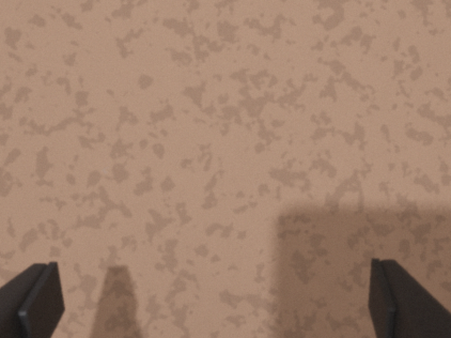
forward reach from the gripper tips to the box at (191, 111): 4.1 centimetres
fingertips to the spot at pixel (229, 101): 4.9 centimetres
gripper translation to the spot at pixel (299, 316): right by 1.8 centimetres, then down by 2.8 centimetres, then forward by 2.2 centimetres
